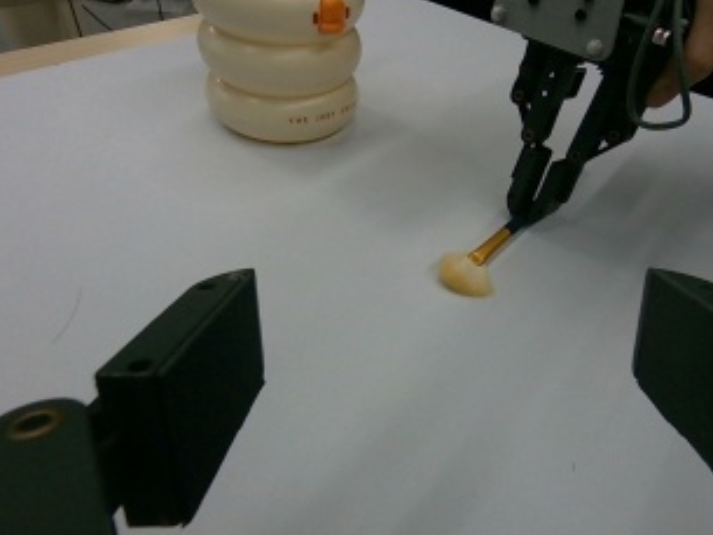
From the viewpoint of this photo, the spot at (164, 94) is 0.39 meters away.
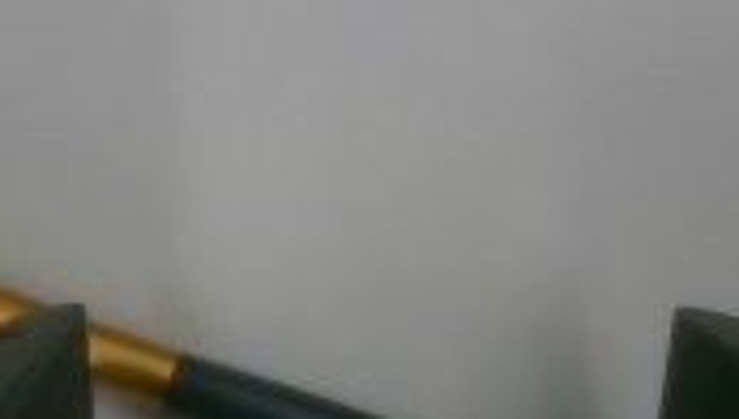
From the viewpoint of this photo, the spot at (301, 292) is 0.12 meters away.
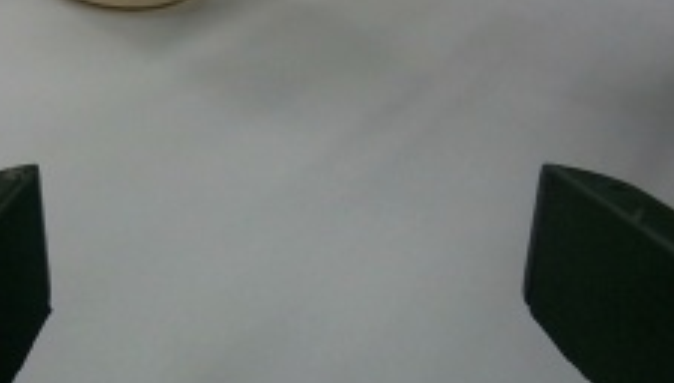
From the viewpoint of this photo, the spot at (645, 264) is 0.09 meters away.
